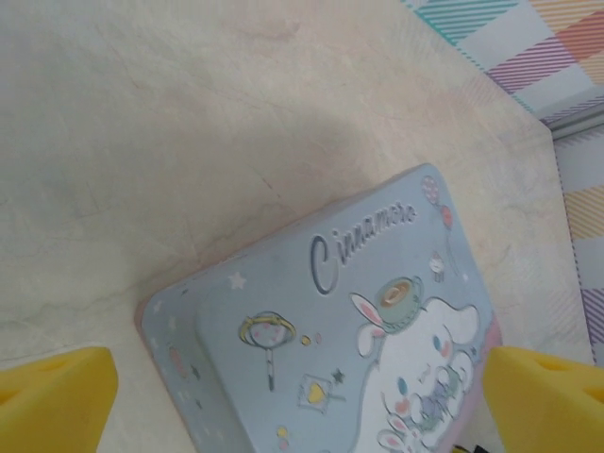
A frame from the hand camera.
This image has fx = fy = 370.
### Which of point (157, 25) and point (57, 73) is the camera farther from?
Point (157, 25).

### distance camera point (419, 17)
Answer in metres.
Approx. 0.444 m.

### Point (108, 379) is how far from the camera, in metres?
Approx. 0.090 m.

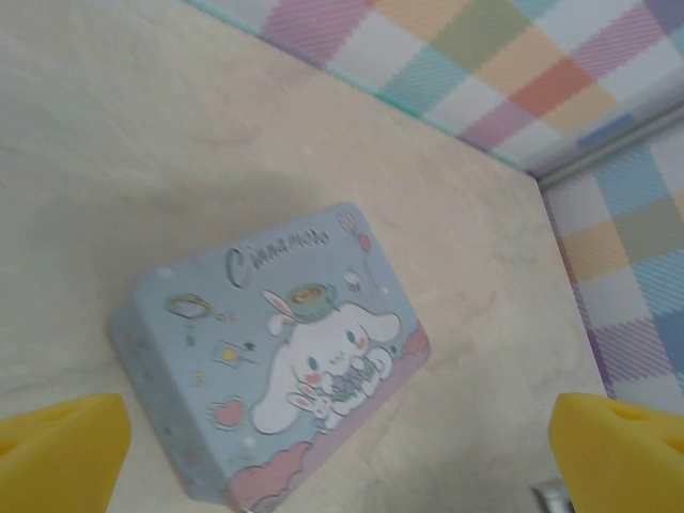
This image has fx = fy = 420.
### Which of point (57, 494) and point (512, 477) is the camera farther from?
Point (512, 477).

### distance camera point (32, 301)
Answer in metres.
Approx. 0.231 m.

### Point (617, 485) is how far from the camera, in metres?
Approx. 0.074 m.

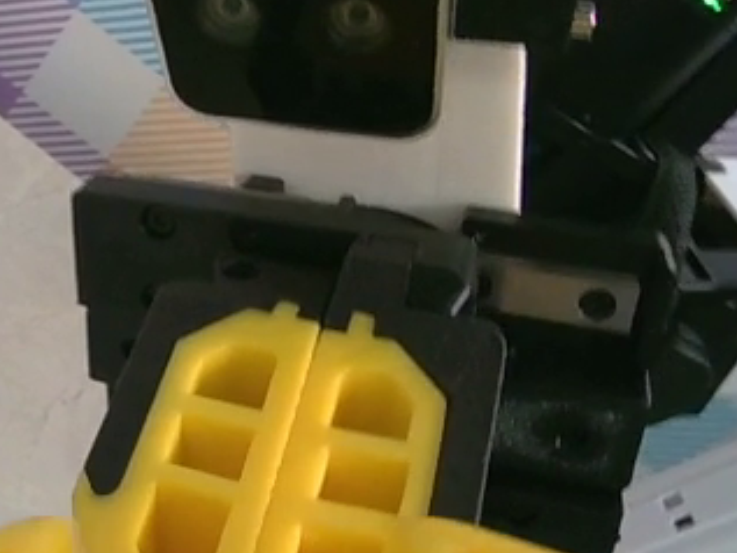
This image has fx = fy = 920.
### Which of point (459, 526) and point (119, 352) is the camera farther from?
Point (119, 352).

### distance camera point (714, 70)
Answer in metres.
Approx. 0.207 m.

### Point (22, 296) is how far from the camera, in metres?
Approx. 0.537 m.

